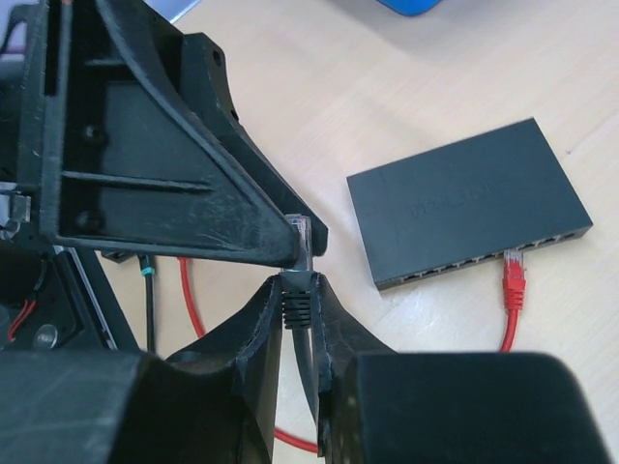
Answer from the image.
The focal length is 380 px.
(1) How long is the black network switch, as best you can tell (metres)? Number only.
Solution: 0.157
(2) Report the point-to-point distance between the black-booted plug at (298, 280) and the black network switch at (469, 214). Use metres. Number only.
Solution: 0.195
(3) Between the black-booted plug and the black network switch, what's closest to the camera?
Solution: black-booted plug
